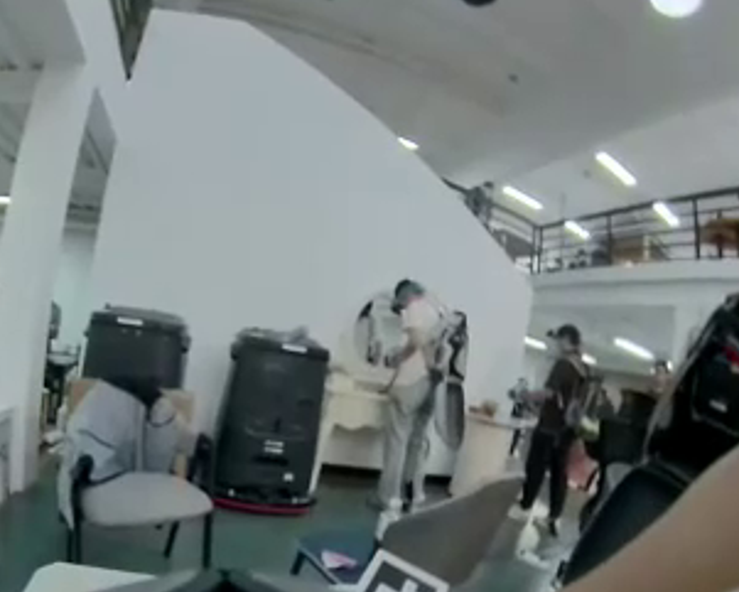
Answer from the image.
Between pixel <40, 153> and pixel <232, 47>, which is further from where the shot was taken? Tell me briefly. It would be pixel <232, 47>.
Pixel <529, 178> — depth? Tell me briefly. Around 29.3 feet.
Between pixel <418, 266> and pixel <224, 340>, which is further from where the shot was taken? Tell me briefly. It would be pixel <418, 266>.
